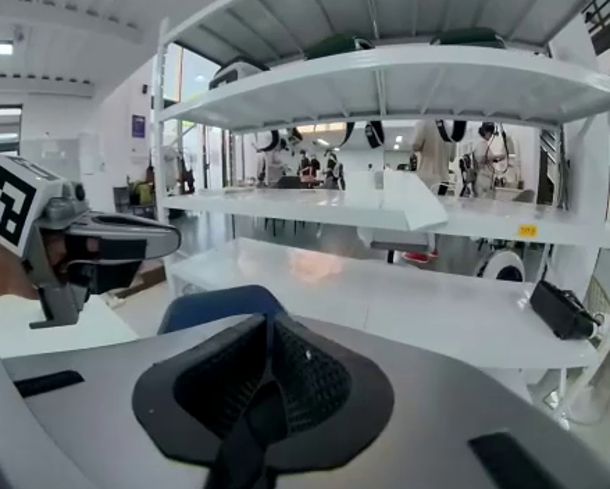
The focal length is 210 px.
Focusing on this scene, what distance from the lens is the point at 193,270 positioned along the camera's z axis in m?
0.99

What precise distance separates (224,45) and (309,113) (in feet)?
2.08

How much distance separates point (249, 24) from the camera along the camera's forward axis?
0.66 m

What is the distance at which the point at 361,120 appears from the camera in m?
1.01

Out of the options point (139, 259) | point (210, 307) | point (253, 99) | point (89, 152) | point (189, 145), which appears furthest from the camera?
point (189, 145)

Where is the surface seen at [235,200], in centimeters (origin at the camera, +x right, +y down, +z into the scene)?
(-25.2, -15.8, 72.6)

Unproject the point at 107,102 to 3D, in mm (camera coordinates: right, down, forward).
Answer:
(-3582, -2567, 2284)

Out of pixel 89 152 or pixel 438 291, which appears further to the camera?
pixel 89 152

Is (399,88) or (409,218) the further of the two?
(399,88)

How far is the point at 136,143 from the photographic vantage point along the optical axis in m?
3.09

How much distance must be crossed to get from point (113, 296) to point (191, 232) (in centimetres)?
206.5

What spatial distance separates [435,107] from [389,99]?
10.73 inches

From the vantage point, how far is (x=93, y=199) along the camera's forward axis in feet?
7.66

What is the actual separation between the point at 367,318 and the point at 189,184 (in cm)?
512.0

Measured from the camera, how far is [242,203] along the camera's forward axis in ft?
2.34

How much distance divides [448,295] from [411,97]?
866 millimetres

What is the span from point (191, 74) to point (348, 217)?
632.3 centimetres

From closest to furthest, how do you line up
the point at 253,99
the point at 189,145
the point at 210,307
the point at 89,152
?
the point at 210,307 → the point at 253,99 → the point at 89,152 → the point at 189,145

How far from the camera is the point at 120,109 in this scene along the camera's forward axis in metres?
2.55

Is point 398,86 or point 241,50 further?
point 241,50

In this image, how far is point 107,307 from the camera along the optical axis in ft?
1.54

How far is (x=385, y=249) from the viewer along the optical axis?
150.0 centimetres

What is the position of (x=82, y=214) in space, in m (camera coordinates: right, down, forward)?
(-0.216, -0.022, 0.137)
